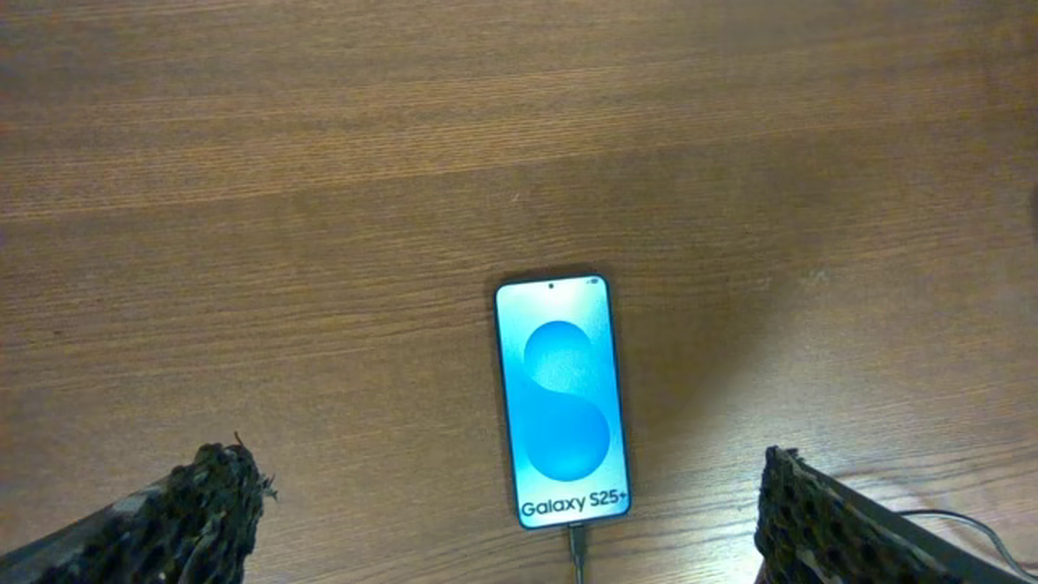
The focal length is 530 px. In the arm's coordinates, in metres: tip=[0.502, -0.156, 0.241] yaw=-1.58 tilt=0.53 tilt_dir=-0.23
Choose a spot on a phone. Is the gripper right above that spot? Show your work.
Phone: at (571, 476)
Going straight down, the gripper lands at: (468, 369)
Offset right in the image ≈ 0.067 m
Offset up in the image ≈ -0.068 m
Image right, in the arm's axes = (cos(yaw), sin(yaw)) = (cos(-1.58), sin(-1.58)) = (-0.009, -1.000)
Image up, in the arm's axes = (-sin(yaw), cos(yaw)) = (1.000, -0.009)
Move = offset right × image right + offset up × image up = 0.067 × (-0.009, -1.000) + (-0.068) × (1.000, -0.009) = (-0.069, -0.066) m
Goal = tip + move = (0.502, -0.156) + (-0.069, -0.066) = (0.433, -0.222) m
Length of the move = √((-0.069)² + (-0.066)²) = 0.095 m
Lined up (within 0.02 m)? 0.095 ≥ 0.02, so no
